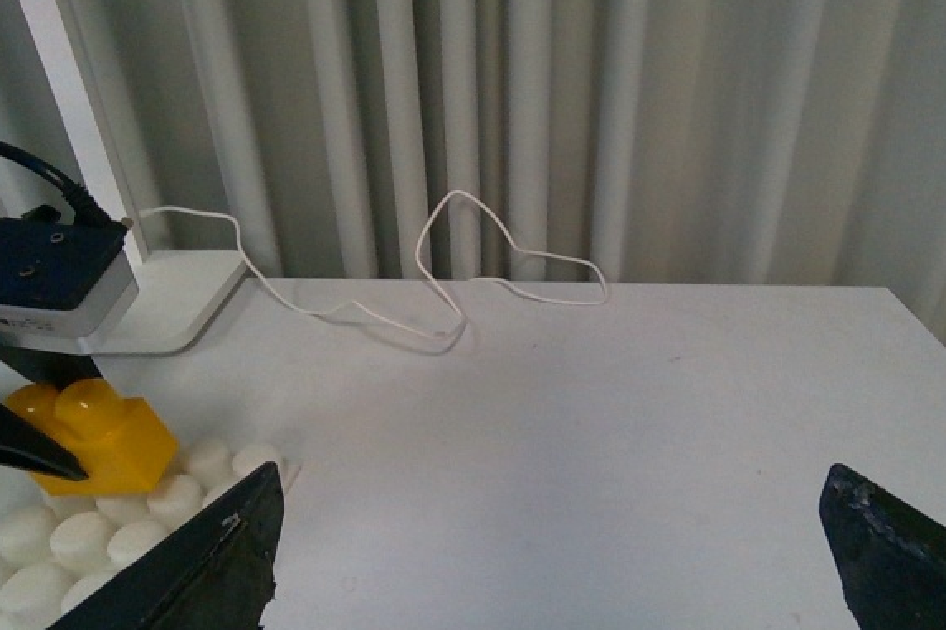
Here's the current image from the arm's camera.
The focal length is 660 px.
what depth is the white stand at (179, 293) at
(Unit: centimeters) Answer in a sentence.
It's 56.1 cm away.
